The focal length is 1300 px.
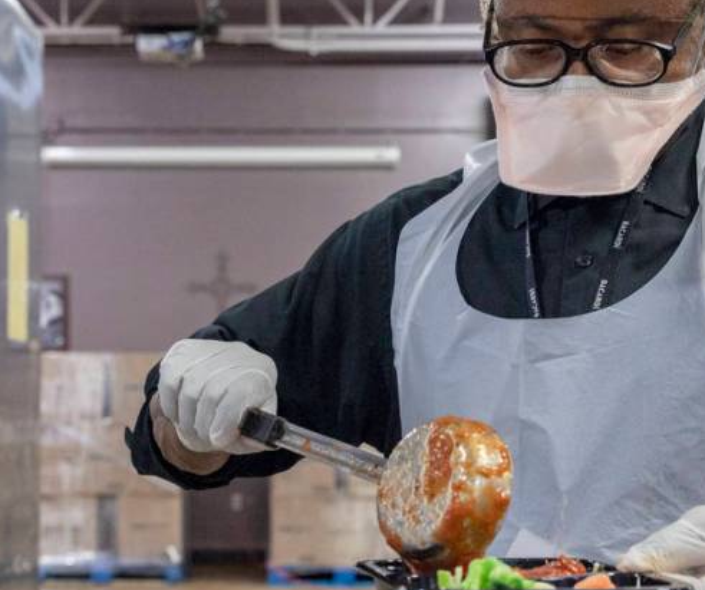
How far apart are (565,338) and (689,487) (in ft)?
0.79

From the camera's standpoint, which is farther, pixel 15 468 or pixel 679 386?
pixel 15 468

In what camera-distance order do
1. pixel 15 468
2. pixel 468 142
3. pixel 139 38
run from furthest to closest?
pixel 468 142 → pixel 139 38 → pixel 15 468

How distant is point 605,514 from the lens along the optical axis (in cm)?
160

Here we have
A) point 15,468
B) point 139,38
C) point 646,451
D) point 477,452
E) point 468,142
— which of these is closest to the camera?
point 477,452

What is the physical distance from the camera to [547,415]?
1.64 metres

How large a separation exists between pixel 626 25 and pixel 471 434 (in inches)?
23.8

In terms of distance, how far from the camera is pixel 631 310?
163cm

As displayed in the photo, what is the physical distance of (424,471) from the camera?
1.27 m

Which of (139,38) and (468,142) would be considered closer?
(139,38)

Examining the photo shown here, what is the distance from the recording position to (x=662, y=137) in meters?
1.65

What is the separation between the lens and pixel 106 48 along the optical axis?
1100 cm

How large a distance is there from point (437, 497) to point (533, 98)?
1.99 feet

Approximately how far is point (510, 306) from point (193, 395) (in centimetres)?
45

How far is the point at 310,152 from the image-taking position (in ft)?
33.5

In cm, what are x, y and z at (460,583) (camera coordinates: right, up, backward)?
(9, -25, -111)

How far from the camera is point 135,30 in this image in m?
8.85

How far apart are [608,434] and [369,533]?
7.90m

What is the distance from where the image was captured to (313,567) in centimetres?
948

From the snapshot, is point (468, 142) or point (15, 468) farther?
point (468, 142)

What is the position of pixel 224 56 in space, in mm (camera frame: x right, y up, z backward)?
(-1077, 2004, -11033)

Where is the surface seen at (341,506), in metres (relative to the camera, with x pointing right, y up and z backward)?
(-0.08, -1.54, -9.39)

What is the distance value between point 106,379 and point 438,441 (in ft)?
27.3
